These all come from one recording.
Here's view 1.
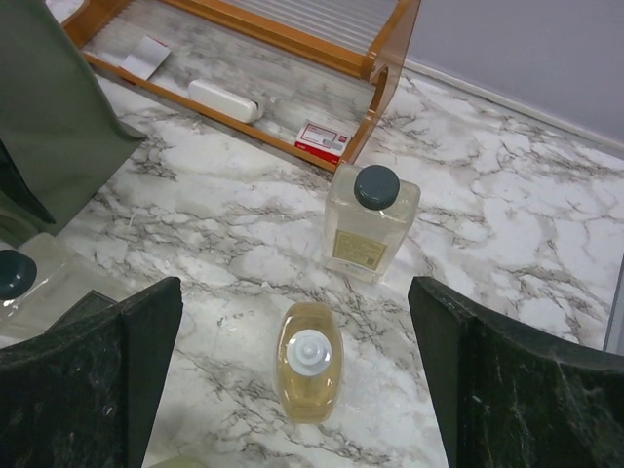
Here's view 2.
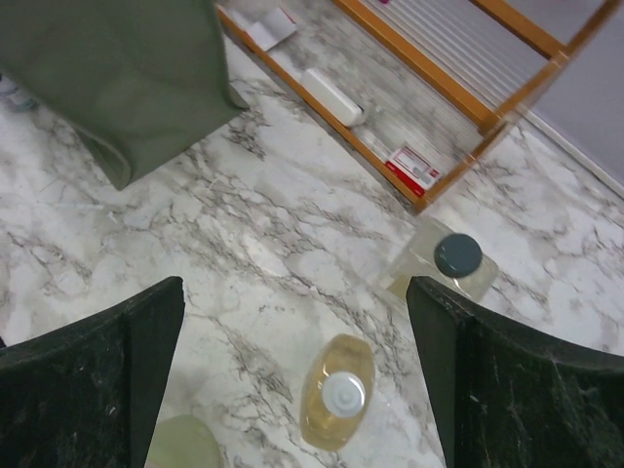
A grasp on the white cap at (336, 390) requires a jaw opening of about 1.2 inches.
